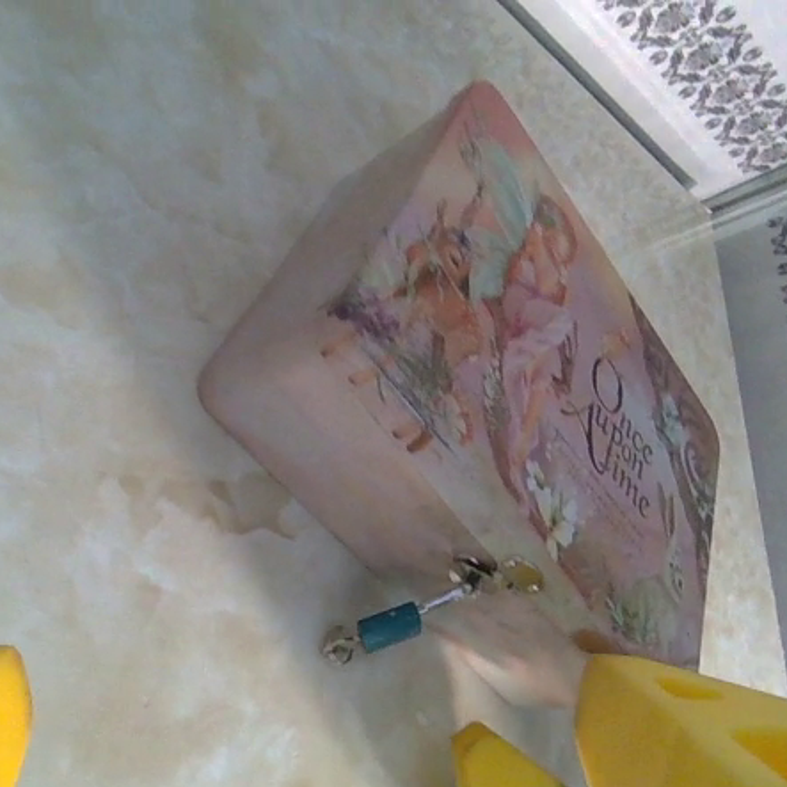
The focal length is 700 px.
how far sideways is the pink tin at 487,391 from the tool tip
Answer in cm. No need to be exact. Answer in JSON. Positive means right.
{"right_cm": 7}
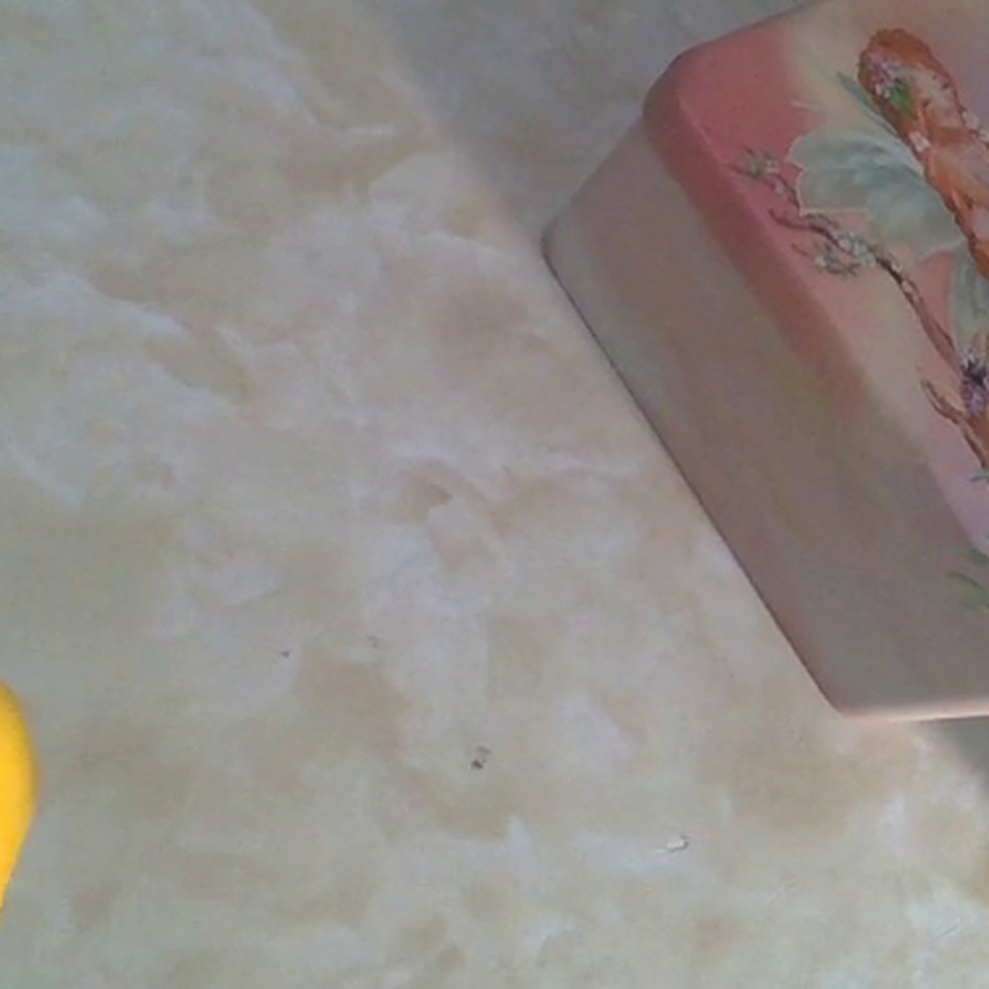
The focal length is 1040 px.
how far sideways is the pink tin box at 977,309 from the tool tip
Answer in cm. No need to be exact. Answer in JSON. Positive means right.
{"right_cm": 10}
